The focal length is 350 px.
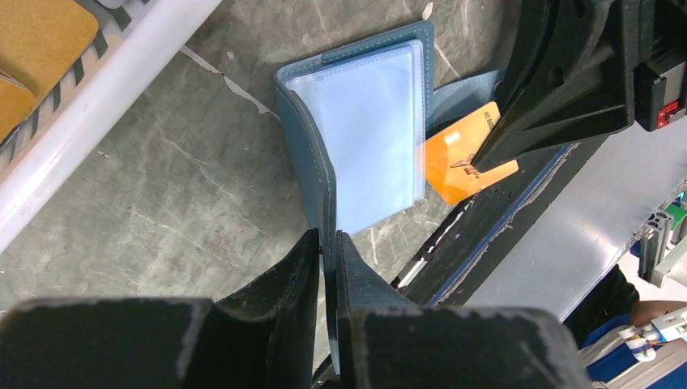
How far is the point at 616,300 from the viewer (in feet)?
3.045

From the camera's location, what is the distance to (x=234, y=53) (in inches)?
5.22

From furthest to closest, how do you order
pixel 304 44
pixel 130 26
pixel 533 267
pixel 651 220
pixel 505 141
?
pixel 651 220, pixel 533 267, pixel 505 141, pixel 304 44, pixel 130 26

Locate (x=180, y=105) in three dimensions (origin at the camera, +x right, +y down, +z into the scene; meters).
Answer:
(-0.062, -0.035, 0.132)

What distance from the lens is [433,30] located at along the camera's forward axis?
169 millimetres

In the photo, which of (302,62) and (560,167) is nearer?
(302,62)

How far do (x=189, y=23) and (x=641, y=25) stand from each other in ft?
0.507

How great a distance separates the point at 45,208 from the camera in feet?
0.413

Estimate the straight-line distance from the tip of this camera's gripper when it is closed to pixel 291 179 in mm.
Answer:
42

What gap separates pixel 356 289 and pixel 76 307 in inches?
2.34

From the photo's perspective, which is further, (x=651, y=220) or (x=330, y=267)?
(x=651, y=220)

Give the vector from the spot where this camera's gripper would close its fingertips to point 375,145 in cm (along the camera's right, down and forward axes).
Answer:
(2.3, -4.4, 3.2)

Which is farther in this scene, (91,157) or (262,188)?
(262,188)

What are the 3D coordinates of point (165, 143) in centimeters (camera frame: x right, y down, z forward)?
(-6.9, -2.1, 13.6)

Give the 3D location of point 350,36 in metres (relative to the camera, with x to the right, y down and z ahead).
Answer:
(0.003, -0.071, 0.153)

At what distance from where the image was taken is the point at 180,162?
0.143 m

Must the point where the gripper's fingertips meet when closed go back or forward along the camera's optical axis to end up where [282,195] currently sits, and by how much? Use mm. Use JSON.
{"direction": "forward", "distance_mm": 28}

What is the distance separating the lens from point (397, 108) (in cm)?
17.5

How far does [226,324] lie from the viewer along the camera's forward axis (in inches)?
1.56

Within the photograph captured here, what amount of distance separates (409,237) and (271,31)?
0.557 feet

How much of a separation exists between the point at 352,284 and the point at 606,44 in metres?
0.143

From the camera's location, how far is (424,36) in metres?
0.167

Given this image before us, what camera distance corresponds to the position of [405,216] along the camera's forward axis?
0.240 metres

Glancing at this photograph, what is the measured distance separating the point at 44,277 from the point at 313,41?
14.4 centimetres

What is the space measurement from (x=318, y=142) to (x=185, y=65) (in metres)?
0.055

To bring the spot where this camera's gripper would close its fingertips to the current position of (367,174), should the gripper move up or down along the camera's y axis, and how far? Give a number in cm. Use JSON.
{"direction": "up", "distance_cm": 2.9}

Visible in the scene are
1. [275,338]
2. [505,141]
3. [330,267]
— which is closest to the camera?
[275,338]
